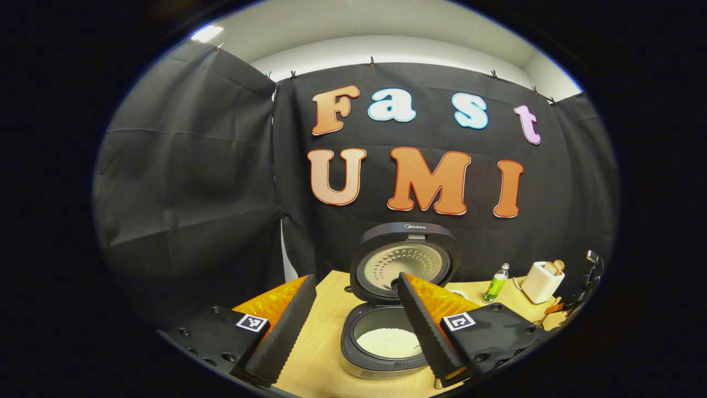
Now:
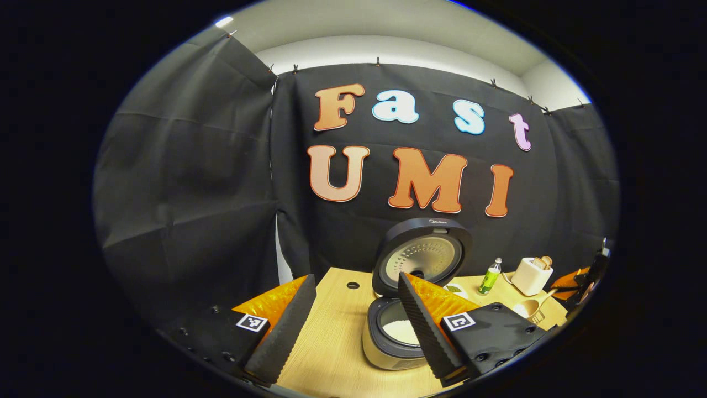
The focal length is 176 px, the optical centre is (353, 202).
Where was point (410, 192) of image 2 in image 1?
[409, 193]
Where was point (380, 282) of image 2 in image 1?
[360, 288]
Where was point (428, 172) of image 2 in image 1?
[428, 172]
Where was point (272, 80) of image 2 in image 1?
[271, 87]
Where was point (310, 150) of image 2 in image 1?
[310, 155]
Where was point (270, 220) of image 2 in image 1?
[275, 224]
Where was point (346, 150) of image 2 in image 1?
[343, 153]
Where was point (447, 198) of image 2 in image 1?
[450, 198]
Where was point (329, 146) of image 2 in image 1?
[327, 149]
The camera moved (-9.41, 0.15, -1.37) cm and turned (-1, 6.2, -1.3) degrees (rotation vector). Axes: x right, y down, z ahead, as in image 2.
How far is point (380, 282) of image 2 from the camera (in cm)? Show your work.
Same point in image 1: (360, 288)
Lens distortion: too large to triangulate
Depth by eye ≈ 38.3 cm
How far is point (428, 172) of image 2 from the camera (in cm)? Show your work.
Same point in image 1: (428, 172)
Lens distortion: small
Without the rotation = (428, 172) rotated by (1, -6.2, 1.3) degrees = (407, 171)
Parallax in x = 407 - 428 = -21 px
Pixels from centre = 407 - 353 = 54 px
Depth = (focal length · move right - pixels from centre · move ahead) / parallax = (176 · (-9.41) - 54 · (-1.37)) / (-21) = (-1656.16 - (-73.98)) / (-21) = -1582.18 / (-21) = 75.3 cm
